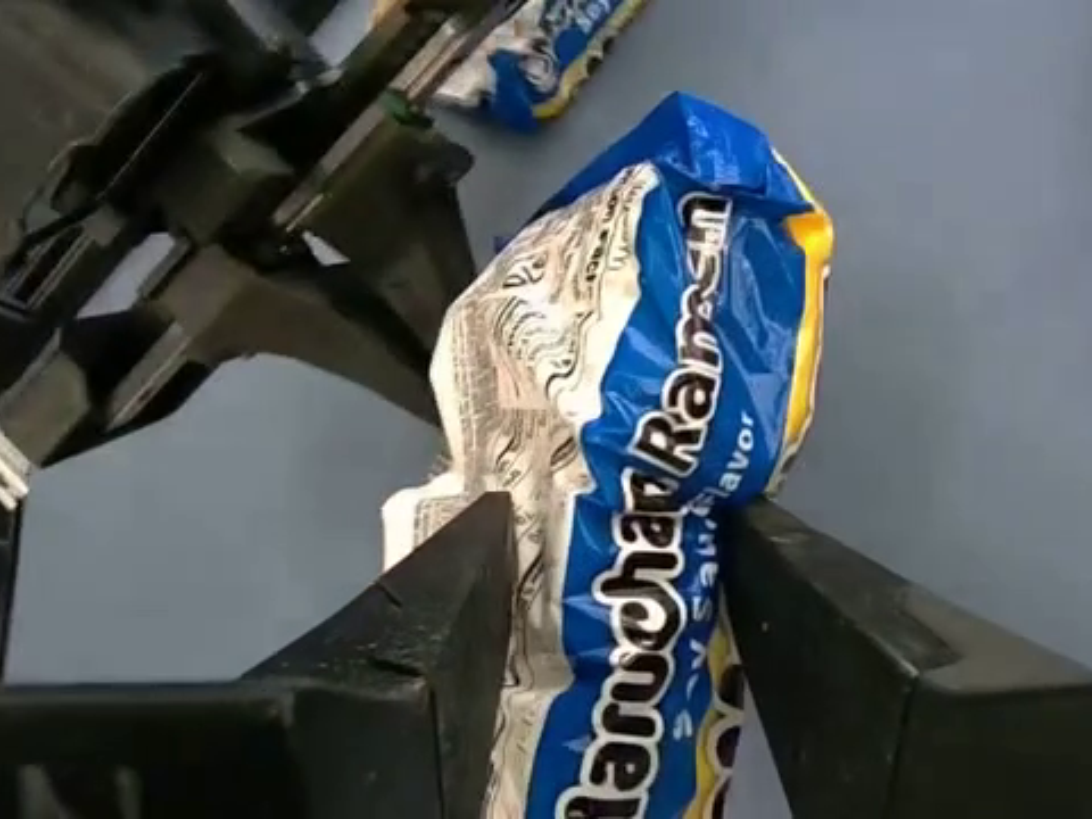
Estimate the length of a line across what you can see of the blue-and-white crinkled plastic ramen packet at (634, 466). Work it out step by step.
Real size ≈ 4.8 cm
Endpoints: (442, 424), (762, 495)
Apparent size = √((762 - 442)² + (495 - 424)²) = 328 px
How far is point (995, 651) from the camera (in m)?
0.062
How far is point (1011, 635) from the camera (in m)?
0.065
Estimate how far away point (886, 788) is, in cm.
6.3
